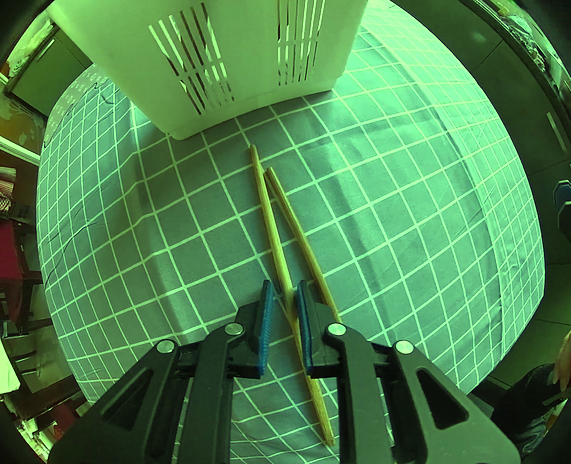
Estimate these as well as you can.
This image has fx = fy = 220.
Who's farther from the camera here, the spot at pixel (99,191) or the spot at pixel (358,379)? spot at pixel (99,191)
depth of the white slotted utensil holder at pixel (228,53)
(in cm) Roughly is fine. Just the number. 8
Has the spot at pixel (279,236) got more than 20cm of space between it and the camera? No.
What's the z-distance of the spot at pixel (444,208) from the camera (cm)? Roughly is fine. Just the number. 13
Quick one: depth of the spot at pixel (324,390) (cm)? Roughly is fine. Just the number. 12
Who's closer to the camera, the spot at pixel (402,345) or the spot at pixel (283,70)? spot at pixel (402,345)
